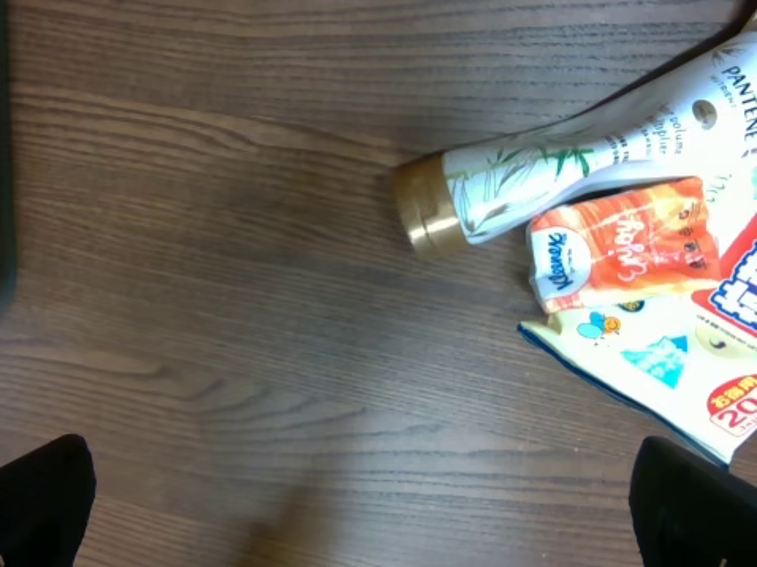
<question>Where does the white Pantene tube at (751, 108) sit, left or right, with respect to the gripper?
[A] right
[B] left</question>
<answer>[A] right</answer>
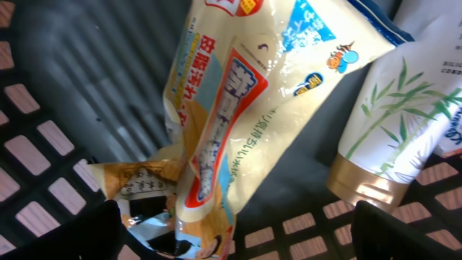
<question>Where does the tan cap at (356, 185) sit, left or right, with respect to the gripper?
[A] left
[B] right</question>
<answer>[B] right</answer>
